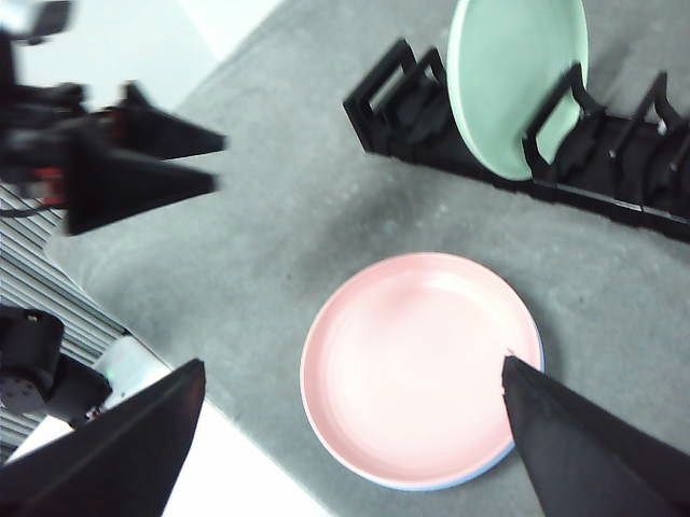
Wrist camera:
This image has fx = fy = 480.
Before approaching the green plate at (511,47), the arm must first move 0.14 m right and 0.09 m up.
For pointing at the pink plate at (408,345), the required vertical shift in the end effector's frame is down.
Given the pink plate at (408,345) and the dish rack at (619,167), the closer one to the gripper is the pink plate.
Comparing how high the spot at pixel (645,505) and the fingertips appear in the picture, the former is lower.
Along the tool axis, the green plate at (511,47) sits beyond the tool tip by 0.38 m.
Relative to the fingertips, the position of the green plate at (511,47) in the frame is higher.
